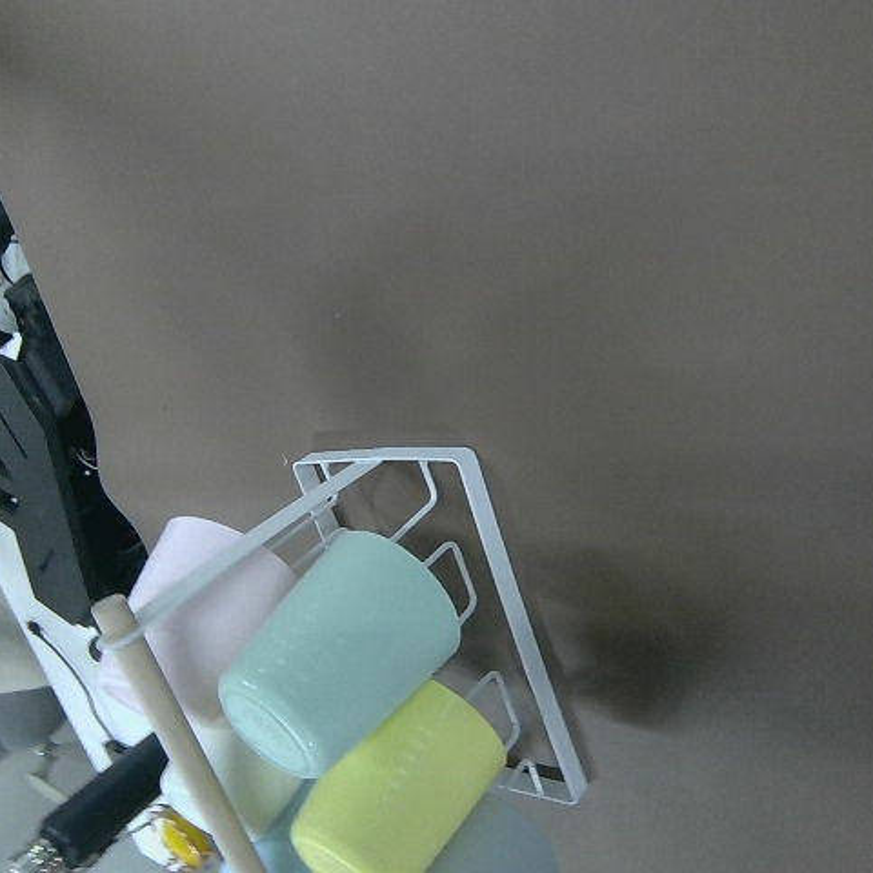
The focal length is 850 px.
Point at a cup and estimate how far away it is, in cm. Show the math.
Position in the image: (366, 626)
Endpoints: (246, 741), (423, 565)
Span in the image = √((423 - 246)² + (741 - 565)²) = 250 px
True span ≈ 9.8 cm
Distance from the camera = focal length · true span / span in the image = 850 · 9.8 / 250 = 33.3 cm
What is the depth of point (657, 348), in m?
0.35
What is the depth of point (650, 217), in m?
0.33
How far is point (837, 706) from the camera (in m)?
0.38
